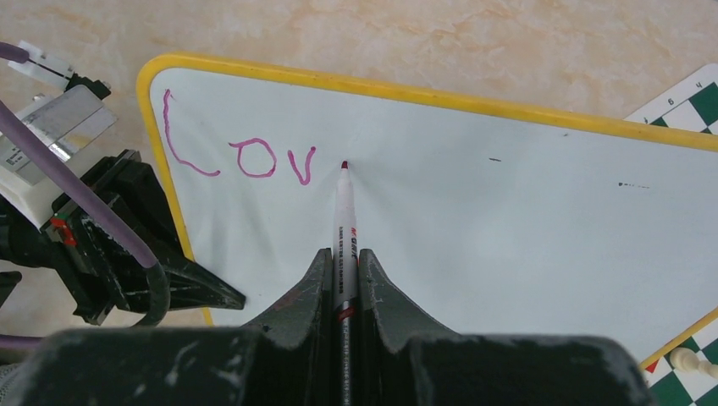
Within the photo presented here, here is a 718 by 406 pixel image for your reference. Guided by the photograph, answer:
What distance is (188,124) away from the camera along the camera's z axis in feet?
0.617

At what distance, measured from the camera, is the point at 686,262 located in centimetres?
20.9

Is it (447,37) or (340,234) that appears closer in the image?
(340,234)

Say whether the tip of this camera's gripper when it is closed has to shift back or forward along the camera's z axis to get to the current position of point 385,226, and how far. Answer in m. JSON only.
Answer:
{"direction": "forward", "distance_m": 0.066}

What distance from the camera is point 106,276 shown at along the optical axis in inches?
9.12

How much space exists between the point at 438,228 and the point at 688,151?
0.121 metres

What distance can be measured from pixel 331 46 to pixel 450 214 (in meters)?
0.265

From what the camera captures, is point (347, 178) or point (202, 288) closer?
point (347, 178)

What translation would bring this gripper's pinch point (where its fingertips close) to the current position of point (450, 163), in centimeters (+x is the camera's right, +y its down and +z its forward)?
(4.9, -4.1, 3.4)

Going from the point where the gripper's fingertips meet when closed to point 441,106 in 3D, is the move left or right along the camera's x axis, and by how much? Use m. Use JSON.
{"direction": "right", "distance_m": 0.041}

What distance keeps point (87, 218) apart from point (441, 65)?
343 mm

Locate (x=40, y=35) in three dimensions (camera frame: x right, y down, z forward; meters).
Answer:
(-0.332, -0.177, 0.377)

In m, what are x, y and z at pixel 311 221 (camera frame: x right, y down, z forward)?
(-0.029, 0.009, 0.221)

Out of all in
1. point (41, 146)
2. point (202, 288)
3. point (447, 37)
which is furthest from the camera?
point (447, 37)

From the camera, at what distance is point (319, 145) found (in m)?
0.186

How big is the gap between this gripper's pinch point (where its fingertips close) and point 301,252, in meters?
0.097

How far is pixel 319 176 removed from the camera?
198 millimetres

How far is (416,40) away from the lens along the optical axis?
1.286ft

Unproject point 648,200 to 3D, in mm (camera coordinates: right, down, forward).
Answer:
(147, -3, 184)

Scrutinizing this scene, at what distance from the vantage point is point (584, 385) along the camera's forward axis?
3.0cm

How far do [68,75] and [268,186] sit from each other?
12.1 cm

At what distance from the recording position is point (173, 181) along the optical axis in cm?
21.4

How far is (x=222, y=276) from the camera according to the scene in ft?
0.879

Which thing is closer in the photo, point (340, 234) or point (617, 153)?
point (340, 234)

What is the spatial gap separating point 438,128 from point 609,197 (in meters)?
0.098

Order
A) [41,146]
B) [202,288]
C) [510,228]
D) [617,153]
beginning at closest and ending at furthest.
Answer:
[41,146]
[617,153]
[510,228]
[202,288]

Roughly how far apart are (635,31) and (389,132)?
1.317ft
